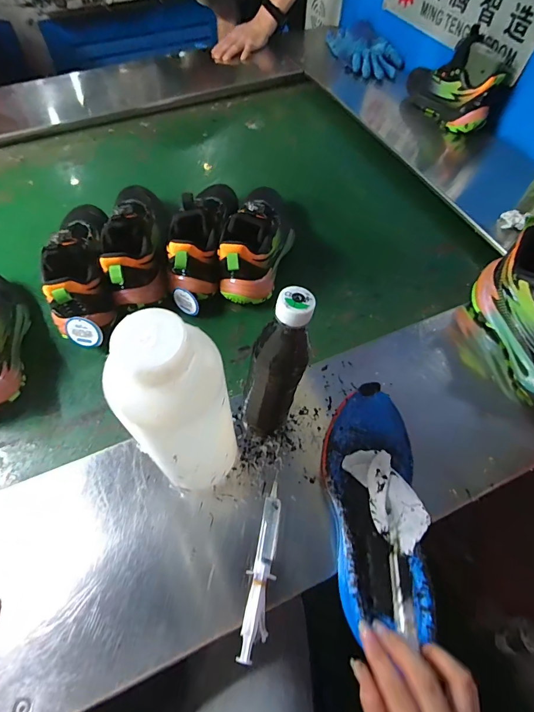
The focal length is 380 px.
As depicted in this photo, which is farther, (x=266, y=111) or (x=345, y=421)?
(x=266, y=111)

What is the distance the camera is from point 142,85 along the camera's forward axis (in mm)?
1495

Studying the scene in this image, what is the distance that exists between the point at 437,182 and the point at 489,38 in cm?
27.6

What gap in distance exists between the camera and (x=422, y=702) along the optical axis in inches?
11.05

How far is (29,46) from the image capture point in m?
1.232

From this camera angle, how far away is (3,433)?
1.672 feet

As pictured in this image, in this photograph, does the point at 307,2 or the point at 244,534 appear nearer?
the point at 244,534

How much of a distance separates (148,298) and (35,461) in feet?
0.902

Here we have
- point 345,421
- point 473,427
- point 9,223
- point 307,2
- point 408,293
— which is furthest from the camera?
point 307,2

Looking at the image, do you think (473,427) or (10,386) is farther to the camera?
(473,427)

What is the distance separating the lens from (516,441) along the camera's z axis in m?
0.532

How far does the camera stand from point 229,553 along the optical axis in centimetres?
41.4

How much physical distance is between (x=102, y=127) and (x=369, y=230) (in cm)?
65.4

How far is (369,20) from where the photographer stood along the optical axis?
1019 millimetres

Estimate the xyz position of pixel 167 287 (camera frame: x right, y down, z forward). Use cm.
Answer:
(-16.1, -11.1, 61.8)

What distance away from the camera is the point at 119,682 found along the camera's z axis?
1.180ft

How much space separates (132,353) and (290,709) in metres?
0.472

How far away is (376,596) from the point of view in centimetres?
37.3

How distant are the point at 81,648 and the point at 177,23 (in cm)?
169.2

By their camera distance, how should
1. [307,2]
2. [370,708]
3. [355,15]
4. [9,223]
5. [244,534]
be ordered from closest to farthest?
[370,708], [244,534], [9,223], [355,15], [307,2]

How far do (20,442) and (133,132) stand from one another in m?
0.733

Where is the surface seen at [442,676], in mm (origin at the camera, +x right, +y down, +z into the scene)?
(133, 242, 294)

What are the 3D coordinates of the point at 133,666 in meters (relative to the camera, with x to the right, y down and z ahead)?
(-0.127, 0.296, 0.365)
